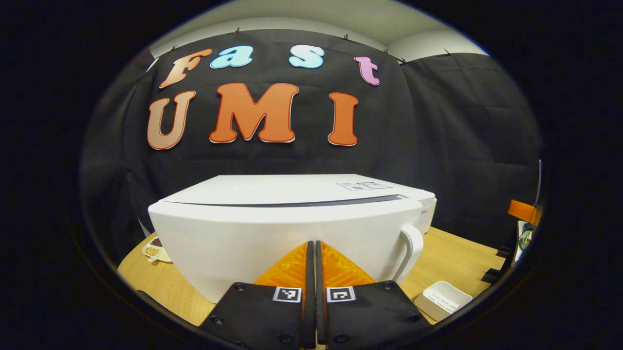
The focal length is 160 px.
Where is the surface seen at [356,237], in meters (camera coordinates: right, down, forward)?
(0.047, 0.070, 0.144)

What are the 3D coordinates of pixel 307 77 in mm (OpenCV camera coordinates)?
(-18, -572, 626)

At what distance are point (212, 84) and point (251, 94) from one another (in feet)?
0.745

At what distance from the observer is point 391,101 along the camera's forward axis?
802mm

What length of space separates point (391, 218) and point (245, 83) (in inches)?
30.31

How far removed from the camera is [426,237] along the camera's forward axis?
0.420 metres

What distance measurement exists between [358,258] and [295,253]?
0.081 meters

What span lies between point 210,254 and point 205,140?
60.8 centimetres

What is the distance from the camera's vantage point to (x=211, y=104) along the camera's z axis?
20.20 inches

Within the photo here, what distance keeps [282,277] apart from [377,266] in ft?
0.459

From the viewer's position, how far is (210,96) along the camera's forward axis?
503 mm

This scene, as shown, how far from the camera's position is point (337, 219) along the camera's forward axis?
0.138 meters

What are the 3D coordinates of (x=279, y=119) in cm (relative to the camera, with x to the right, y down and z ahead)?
(-13.7, -28.5, 62.0)

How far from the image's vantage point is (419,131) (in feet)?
2.793

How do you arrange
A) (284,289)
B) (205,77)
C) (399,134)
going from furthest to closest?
1. (399,134)
2. (205,77)
3. (284,289)

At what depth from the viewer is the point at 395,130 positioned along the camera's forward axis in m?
0.832

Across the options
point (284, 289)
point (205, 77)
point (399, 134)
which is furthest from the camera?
point (399, 134)

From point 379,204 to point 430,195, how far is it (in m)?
0.128

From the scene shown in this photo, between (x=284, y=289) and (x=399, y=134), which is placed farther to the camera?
(x=399, y=134)

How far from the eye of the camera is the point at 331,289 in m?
0.066

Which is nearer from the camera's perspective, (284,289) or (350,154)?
(284,289)

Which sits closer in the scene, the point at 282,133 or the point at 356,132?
the point at 282,133

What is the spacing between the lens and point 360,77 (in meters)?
0.718
